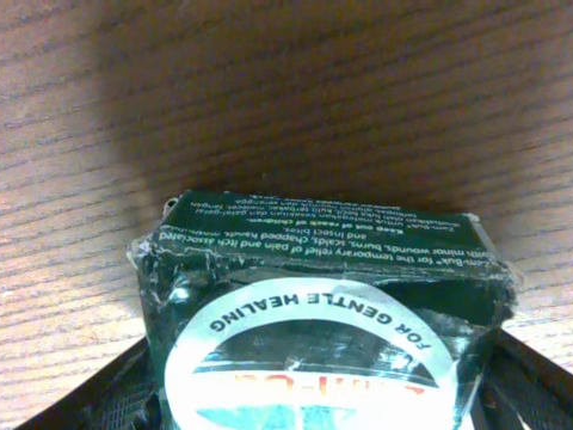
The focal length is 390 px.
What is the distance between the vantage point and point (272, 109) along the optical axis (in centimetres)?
7.6

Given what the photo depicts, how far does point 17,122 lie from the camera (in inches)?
3.20

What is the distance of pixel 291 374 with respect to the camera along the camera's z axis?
0.223 ft

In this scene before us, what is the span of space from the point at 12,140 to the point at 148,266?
0.151 feet

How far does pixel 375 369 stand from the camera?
0.066 m

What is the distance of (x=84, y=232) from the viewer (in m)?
0.091

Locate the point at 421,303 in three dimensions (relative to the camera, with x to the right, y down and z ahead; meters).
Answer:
(0.022, 0.015, 0.062)

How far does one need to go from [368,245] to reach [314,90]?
0.031 m

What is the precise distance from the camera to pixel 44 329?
0.347 ft

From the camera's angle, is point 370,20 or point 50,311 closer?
point 370,20

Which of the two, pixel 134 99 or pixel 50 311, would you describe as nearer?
pixel 134 99

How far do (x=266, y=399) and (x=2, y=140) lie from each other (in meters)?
0.075

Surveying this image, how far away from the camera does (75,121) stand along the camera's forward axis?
0.262ft

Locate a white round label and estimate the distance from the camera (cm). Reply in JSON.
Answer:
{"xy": [310, 346], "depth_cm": 6.6}

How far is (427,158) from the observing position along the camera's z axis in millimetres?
77

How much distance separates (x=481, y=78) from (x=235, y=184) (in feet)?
0.173

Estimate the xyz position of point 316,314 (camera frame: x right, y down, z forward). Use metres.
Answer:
(0.005, 0.016, 0.064)

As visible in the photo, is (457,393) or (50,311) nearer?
(457,393)
